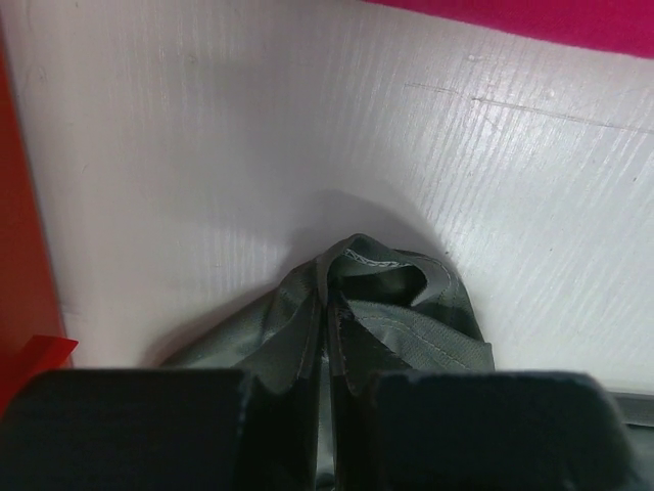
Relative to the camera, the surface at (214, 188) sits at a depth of 145 millimeters.
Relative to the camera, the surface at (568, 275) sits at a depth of 153 millimeters.
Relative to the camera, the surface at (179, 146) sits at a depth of 138 millimeters.
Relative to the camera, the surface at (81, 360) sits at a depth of 201 millimeters.
